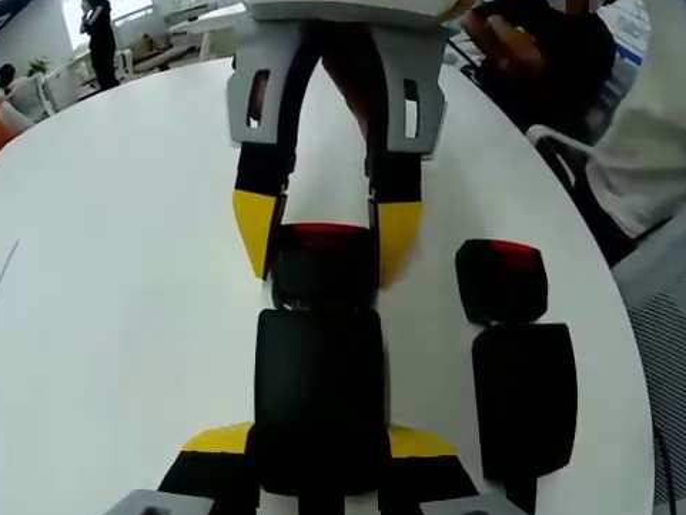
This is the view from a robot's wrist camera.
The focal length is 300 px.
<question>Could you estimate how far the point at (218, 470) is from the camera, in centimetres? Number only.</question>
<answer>6.4</answer>
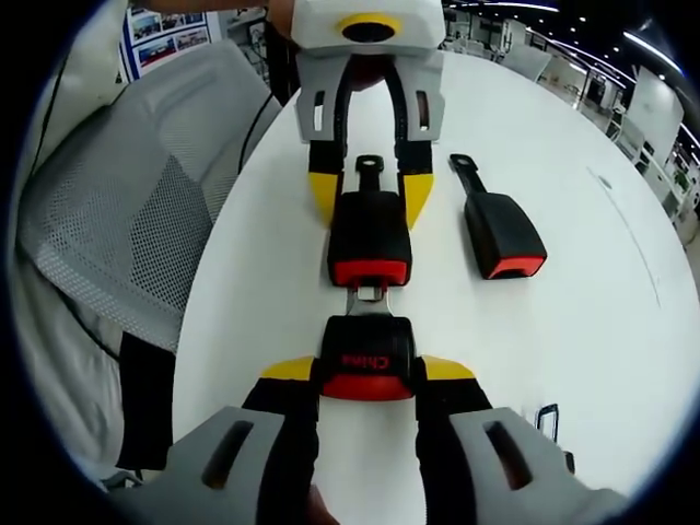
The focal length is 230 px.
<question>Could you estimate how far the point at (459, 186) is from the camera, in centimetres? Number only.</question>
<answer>21.0</answer>
